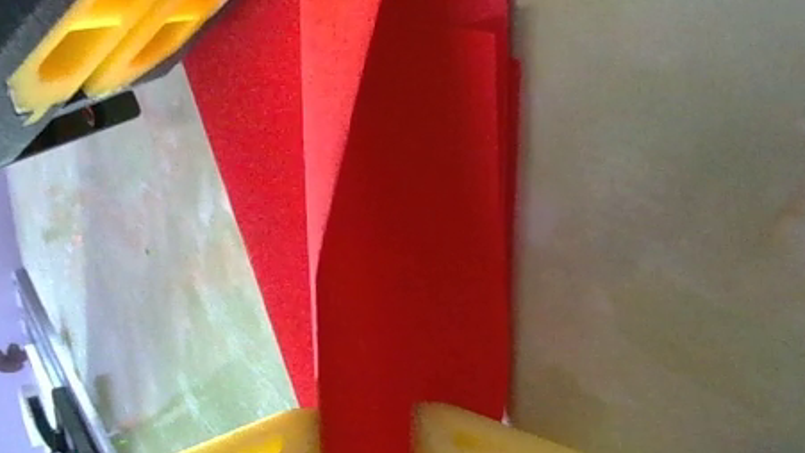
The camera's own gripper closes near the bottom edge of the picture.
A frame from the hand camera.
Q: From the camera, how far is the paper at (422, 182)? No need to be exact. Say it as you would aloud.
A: three inches
